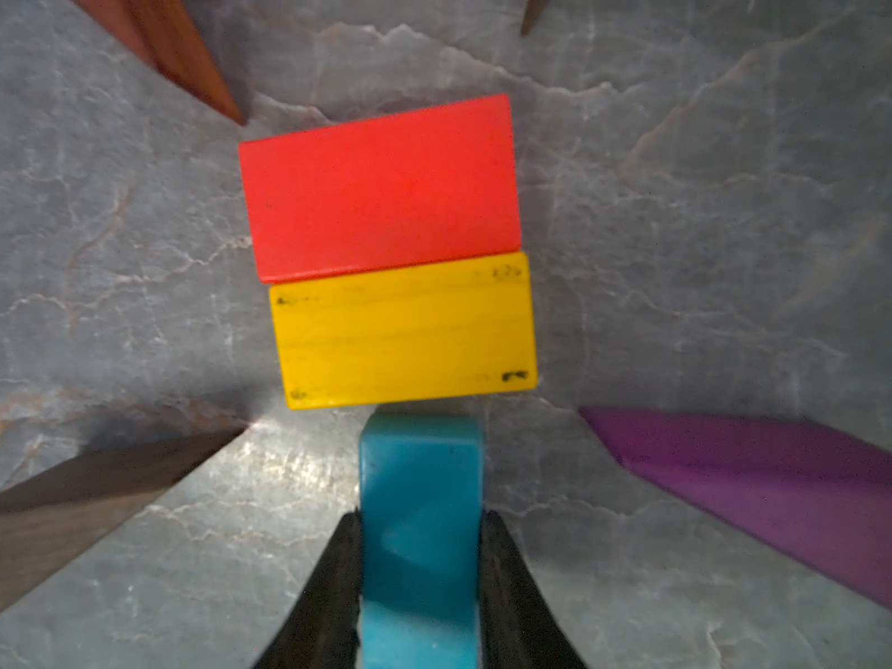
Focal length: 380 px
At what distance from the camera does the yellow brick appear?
roughly 8 centimetres
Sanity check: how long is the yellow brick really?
roughly 6 centimetres
